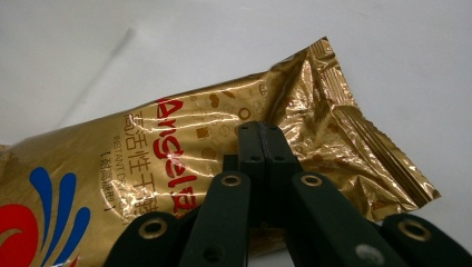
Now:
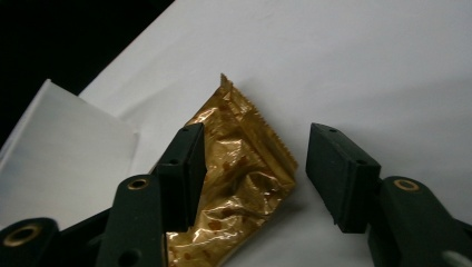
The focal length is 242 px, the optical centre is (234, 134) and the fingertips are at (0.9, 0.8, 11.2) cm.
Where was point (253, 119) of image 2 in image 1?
[356, 117]
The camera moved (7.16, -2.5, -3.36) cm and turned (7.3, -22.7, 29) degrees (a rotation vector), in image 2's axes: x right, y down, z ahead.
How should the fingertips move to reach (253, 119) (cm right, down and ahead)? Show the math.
Match in image 1: (356, 117)
Lens distortion: small
Without the rotation = (356, 117) rotated by (-7.3, 22.7, -29) degrees = (479, 42)
Shift in x = 479 - 253 = 226 px
Pixels from centre = 479 - 234 = 245 px
Depth = (focal length × move right - pixels from centre × move ahead) / shift = (242 × 7.16 - 245 × (-3.36)) / 226 = (1732.72 - (-823.2)) / 226 = 2555.92 / 226 = 11.3 cm
Right of the camera = (x - centre x) × depth / focal length = (253 - 234) × 11.3 / 242 = 0.9 cm
Down from the camera = (y - centre y) × depth / focal length = (119 - 134) × 11.3 / 242 = -0.7 cm
From the fingertips = (right, down, depth) - fingertips = (0.9, -0.7, 11.3) - (0.9, 0.8, 11.2) = (0.0, -1.5, 0.1) cm
Would closing now pinch that exact spot? maybe
